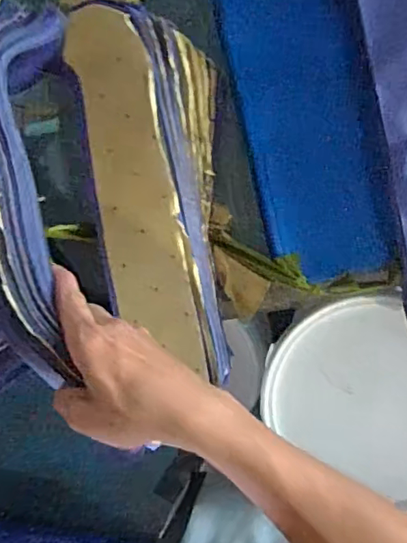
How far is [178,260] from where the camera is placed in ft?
1.832

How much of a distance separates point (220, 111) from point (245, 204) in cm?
11.7

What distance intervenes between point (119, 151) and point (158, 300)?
0.161m

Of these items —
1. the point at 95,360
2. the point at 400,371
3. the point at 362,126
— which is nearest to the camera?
the point at 95,360

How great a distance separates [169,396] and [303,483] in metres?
0.102

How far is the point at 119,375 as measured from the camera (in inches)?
14.27

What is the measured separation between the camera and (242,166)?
0.648 metres

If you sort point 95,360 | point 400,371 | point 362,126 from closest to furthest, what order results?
1. point 95,360
2. point 362,126
3. point 400,371

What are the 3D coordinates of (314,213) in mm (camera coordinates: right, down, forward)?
(125, -66, 586)

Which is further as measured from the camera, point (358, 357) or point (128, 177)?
point (358, 357)

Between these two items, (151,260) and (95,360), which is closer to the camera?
(95,360)

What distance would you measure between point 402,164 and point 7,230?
1.241 feet

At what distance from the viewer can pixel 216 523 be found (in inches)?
24.88

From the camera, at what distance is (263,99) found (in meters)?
0.592

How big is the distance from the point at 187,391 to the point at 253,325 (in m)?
0.644

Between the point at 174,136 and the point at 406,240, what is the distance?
27.0 cm

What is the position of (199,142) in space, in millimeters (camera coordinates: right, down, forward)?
(-3, -148, 615)

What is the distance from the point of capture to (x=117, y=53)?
1.845 ft

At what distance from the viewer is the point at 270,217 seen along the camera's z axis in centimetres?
60.6

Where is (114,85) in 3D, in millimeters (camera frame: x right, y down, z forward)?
(-91, -196, 573)

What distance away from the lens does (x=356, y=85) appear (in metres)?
0.550

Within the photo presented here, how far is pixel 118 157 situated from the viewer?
0.571 m

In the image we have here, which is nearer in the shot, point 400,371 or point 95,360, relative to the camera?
point 95,360
